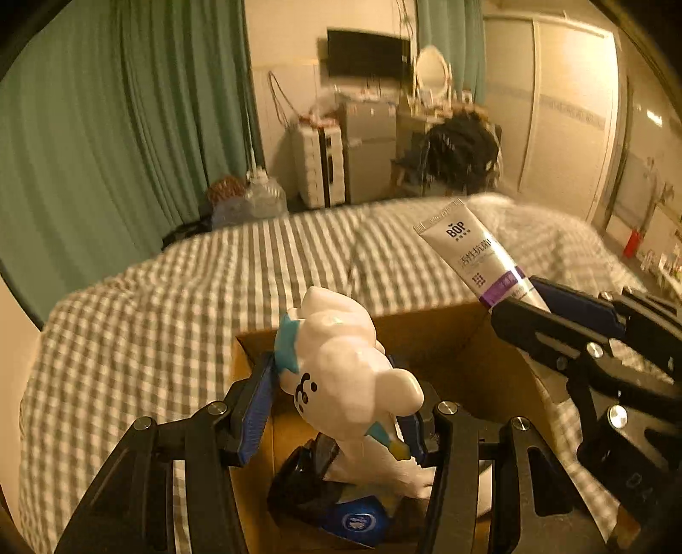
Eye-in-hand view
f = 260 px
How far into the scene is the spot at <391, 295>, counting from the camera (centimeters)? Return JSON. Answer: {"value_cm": 30.0}
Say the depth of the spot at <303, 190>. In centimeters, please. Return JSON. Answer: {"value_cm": 176.1}
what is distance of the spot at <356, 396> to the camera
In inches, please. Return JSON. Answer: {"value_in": 3.2}
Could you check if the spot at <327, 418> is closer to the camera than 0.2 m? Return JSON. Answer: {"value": true}
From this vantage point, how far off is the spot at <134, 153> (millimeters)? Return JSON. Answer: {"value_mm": 1252}
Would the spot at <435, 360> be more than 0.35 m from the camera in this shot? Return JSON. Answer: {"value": false}
